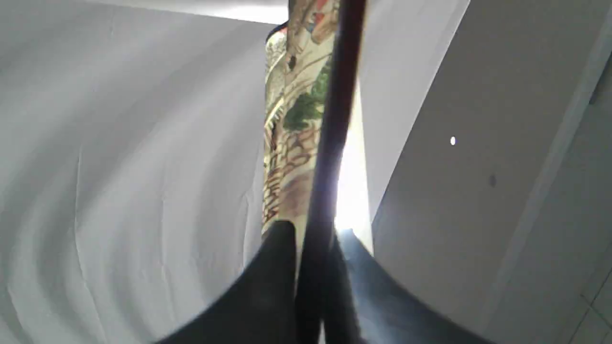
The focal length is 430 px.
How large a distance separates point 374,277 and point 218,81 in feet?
3.610

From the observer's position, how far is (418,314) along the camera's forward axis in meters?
0.069

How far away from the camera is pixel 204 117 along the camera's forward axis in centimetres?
117.9

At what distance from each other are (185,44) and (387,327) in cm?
106.2

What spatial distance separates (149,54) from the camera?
102.0 cm

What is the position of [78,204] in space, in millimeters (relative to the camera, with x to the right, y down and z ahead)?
(-570, 148, 1109)

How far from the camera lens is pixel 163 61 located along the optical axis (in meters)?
1.046

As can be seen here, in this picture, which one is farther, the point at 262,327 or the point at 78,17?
the point at 78,17

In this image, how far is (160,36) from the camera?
1.010m

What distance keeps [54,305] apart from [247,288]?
139.9 cm

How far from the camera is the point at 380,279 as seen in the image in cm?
8.3

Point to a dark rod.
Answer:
[330,144]

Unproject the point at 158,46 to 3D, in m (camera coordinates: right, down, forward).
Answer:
(-0.336, -0.238, 1.020)

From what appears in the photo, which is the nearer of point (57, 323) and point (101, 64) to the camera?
point (101, 64)

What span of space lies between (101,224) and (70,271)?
0.189 meters

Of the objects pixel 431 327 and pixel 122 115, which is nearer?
pixel 431 327

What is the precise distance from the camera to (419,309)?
7.1cm

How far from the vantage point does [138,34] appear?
0.985 meters
